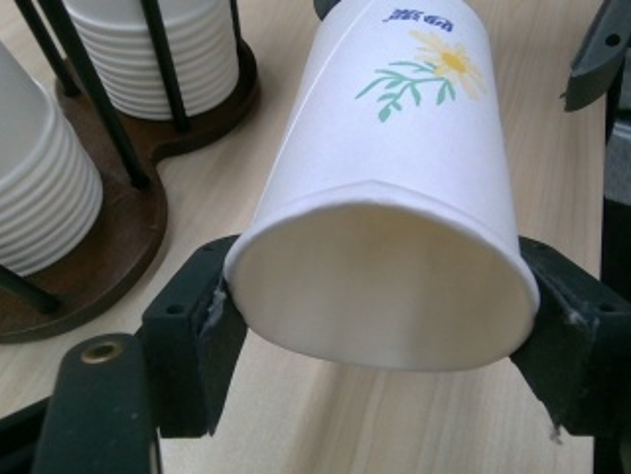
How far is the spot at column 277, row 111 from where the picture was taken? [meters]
The spot at column 277, row 111 sits about 0.242 meters away.
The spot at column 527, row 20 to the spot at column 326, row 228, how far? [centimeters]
My estimate is 33.2 centimeters.
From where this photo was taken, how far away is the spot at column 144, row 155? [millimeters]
Depth: 206 millimeters.
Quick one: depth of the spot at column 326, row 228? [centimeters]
Roughly 6.1 centimeters from the viewpoint.
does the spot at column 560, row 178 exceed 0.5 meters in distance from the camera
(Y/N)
N
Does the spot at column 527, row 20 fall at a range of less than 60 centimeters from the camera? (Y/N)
Y
